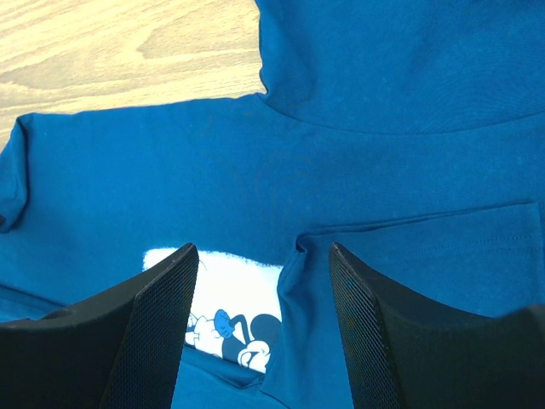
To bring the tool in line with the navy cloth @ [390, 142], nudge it right.
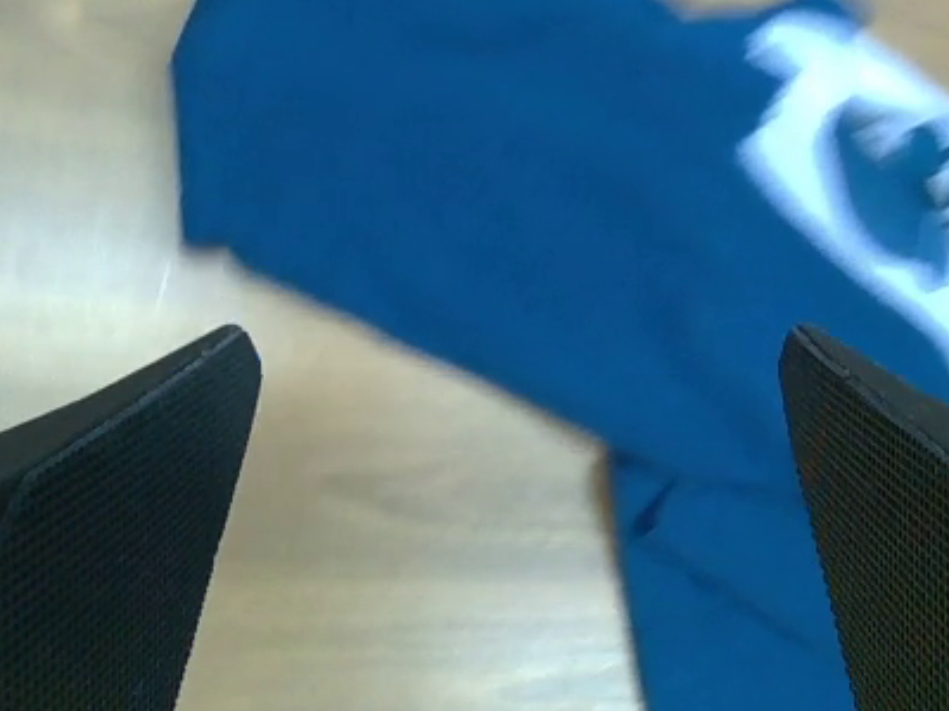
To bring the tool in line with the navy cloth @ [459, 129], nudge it left.
